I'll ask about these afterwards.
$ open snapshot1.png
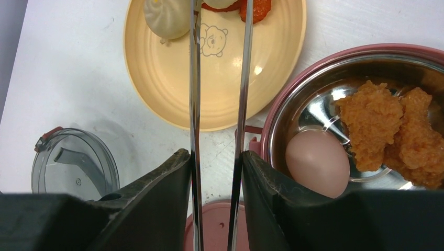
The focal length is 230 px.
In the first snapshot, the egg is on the right.
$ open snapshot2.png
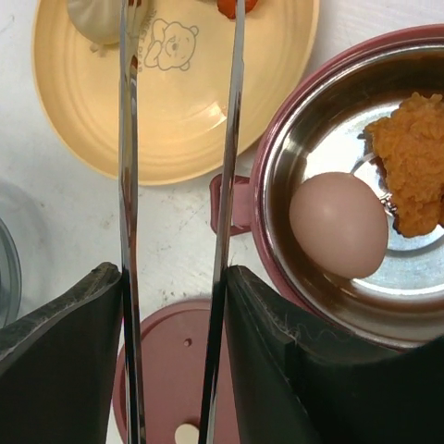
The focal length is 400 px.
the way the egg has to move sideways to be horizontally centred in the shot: left.
